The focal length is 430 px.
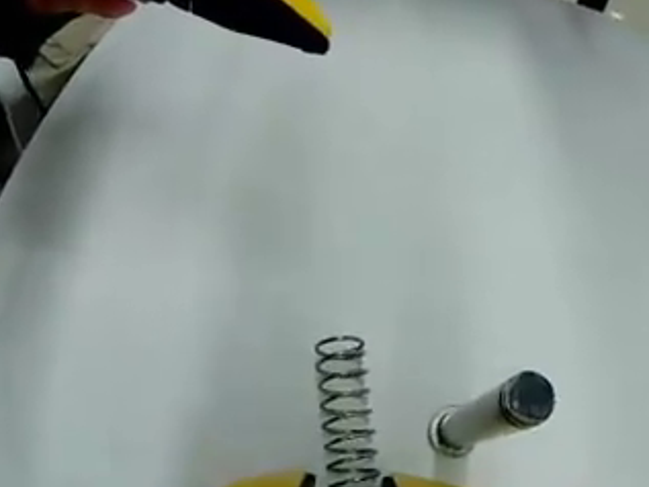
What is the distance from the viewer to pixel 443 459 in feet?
0.401

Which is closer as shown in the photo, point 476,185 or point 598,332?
point 598,332

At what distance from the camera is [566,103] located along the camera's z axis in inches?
8.45

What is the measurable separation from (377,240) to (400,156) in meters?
0.046

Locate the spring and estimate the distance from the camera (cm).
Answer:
[340,397], 13.3 cm

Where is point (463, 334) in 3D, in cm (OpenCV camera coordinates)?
(4.9, 3.2, 14.5)

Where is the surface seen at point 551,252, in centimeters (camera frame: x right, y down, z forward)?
(9.4, 0.2, 16.2)

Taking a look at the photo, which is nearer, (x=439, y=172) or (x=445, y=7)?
(x=439, y=172)

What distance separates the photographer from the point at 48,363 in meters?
0.138

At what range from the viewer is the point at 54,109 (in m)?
0.216

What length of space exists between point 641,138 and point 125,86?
30.4cm

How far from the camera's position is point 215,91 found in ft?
0.699

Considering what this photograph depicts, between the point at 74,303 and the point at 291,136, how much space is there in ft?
0.389

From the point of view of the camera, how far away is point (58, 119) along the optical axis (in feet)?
0.689

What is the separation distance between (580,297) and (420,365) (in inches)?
2.93

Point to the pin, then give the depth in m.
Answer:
[492, 410], 0.085 m

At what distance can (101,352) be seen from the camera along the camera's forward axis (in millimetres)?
141

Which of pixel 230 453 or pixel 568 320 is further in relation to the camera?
pixel 568 320

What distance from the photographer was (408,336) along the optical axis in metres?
0.145
